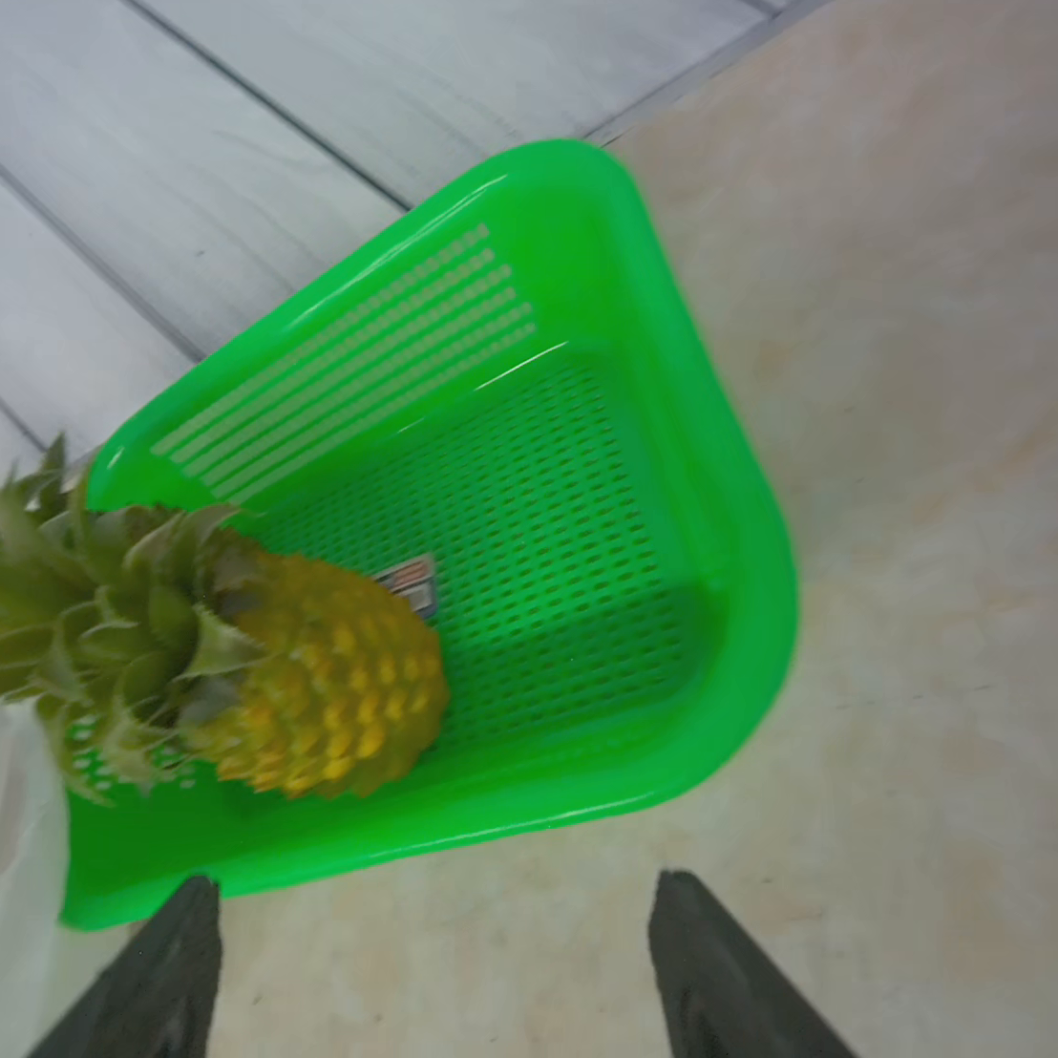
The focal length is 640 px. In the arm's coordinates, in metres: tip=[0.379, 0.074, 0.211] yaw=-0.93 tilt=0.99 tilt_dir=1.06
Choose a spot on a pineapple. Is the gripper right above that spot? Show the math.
Pineapple: at (241, 658)
Going straight down, the gripper lands at: (715, 849)
Gap right in the image ≈ -0.106 m
Gap up in the image ≈ 0.053 m
Image right, in the arm's axes = (cos(yaw), sin(yaw)) = (cos(-0.93), sin(-0.93)) = (0.598, -0.802)
Image up, in the arm's axes = (-sin(yaw), cos(yaw)) = (0.802, 0.598)
Move = gap right × image right + gap up × image up = -0.106 × (0.598, -0.802) + 0.053 × (0.802, 0.598) = (-0.021, 0.117) m
New position = tip + move = (0.379, 0.074) + (-0.021, 0.117) = (0.358, 0.191) m
Distance to move = √((-0.021)² + 0.117²) = 0.119 m
Lined up (within 0.02 m)? 0.119 ≥ 0.02, so no
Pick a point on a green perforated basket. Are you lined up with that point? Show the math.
Green perforated basket: at (470, 407)
Going straight down, the gripper lands at: (715, 849)
Gap right in the image ≈ -0.100 m
Gap up in the image ≈ 0.212 m
Image right, in the arm's axes = (cos(yaw), sin(yaw)) = (cos(-0.93), sin(-0.93)) = (0.598, -0.802)
Image up, in the arm's axes = (-sin(yaw), cos(yaw)) = (0.802, 0.598)
Move = gap right × image right + gap up × image up = -0.100 × (0.598, -0.802) + 0.212 × (0.802, 0.598) = (0.110, 0.207) m
New position = tip + move = (0.379, 0.074) + (0.110, 0.207) = (0.489, 0.281) m
Distance to move = √(0.110² + 0.207²) = 0.234 m
Lined up (within 0.02 m)? 0.234 ≥ 0.02, so no
